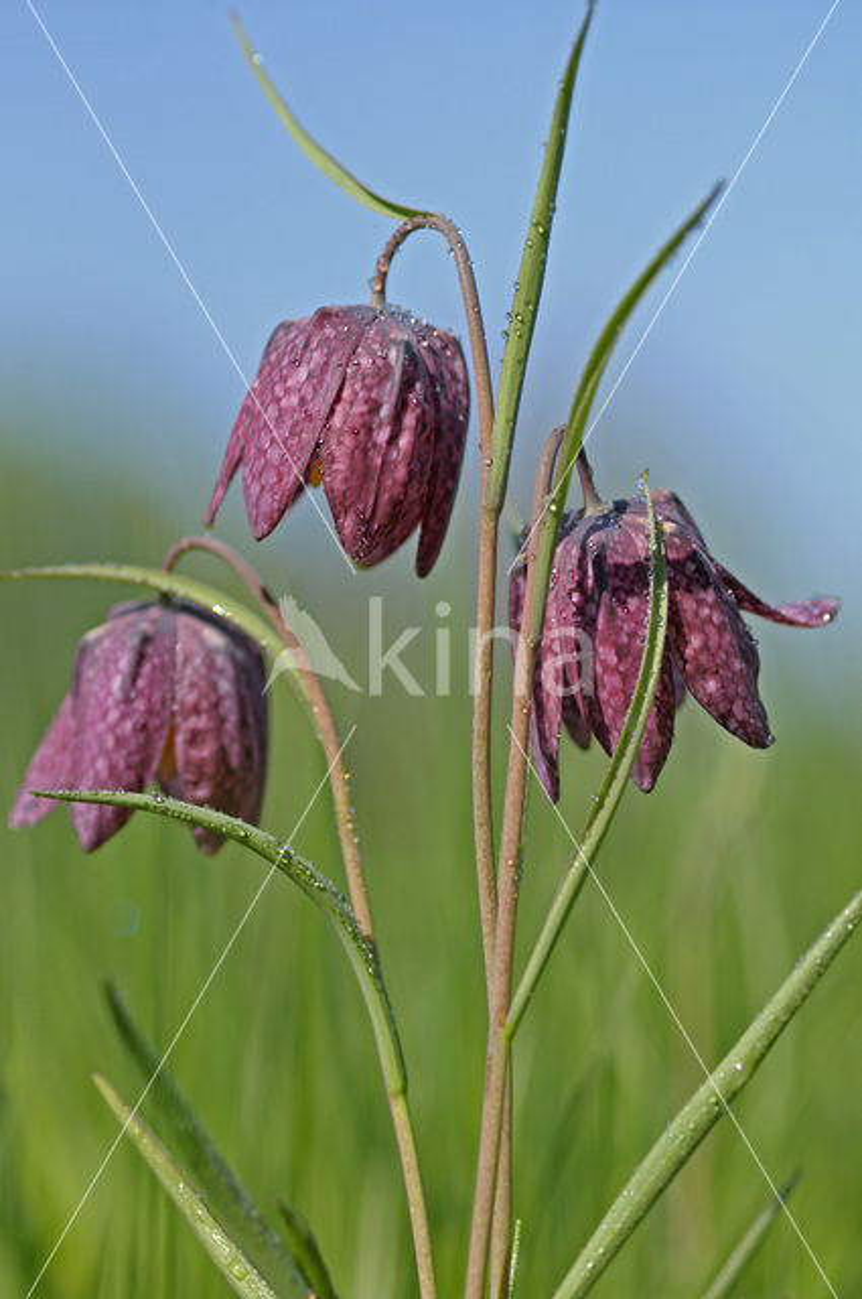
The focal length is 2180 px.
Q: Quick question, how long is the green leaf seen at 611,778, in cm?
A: 7.0 cm
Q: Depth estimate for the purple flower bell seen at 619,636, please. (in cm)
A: 27.9 cm
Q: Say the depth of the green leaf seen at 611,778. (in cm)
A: 26.5 cm
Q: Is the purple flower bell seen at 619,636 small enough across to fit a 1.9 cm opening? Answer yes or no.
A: no
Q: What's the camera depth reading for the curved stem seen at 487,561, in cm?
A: 27.0 cm
